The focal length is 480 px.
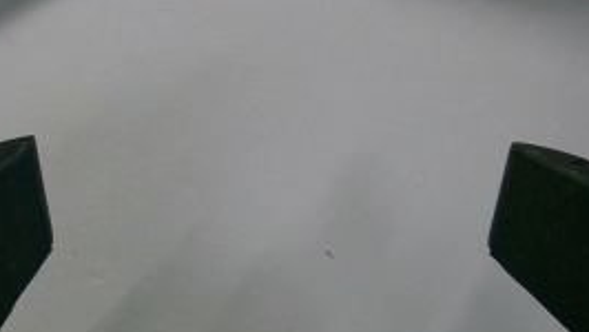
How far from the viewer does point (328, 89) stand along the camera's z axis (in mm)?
172

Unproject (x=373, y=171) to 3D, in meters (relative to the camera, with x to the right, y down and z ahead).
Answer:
(0.024, 0.002, 0.157)

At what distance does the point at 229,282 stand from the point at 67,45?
0.108 meters

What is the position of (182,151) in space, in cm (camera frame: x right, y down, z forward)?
(-3.6, -0.5, 15.2)

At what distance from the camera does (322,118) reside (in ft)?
0.543

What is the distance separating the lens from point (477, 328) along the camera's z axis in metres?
0.135

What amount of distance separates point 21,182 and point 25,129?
8.3cm

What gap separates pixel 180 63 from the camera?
0.171 m

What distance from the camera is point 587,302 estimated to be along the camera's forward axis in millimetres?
80

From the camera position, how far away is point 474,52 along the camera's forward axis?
0.190 meters

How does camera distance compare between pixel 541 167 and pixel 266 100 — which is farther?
pixel 266 100

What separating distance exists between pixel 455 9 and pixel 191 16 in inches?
4.15

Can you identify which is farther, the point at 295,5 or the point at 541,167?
the point at 295,5

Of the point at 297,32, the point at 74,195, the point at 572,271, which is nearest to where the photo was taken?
the point at 572,271

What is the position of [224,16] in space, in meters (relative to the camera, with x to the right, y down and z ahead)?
(-0.028, -0.058, 0.185)

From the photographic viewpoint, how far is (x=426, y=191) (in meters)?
0.155

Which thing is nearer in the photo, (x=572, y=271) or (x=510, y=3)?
(x=572, y=271)

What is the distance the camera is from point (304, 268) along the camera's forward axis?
0.449 ft

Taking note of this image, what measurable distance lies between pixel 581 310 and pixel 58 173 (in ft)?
0.442

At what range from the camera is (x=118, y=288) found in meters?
0.127

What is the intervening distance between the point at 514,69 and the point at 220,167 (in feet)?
0.381

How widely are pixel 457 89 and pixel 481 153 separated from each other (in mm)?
27

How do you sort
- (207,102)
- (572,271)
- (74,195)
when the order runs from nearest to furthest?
(572,271)
(74,195)
(207,102)
